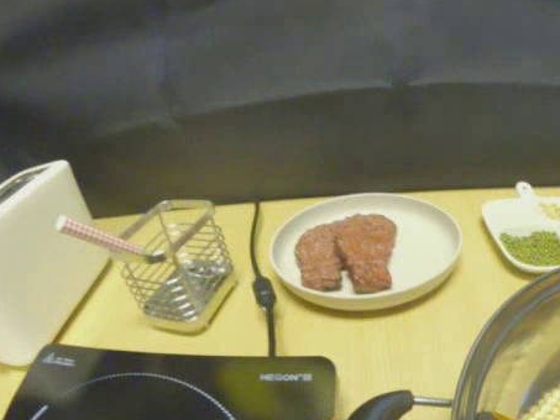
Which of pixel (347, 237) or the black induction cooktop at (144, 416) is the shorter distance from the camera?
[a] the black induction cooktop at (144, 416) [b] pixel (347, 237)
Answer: a
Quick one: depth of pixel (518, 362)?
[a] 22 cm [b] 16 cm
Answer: b
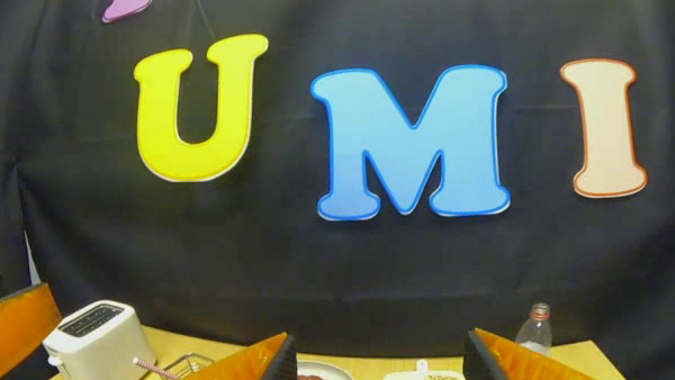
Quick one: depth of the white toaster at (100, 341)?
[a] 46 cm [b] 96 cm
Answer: a
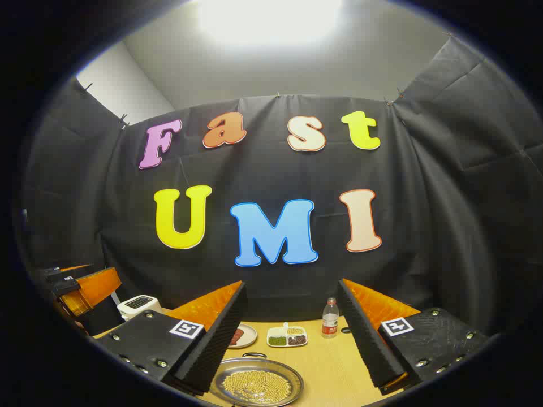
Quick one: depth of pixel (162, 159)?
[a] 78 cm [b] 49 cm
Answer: a
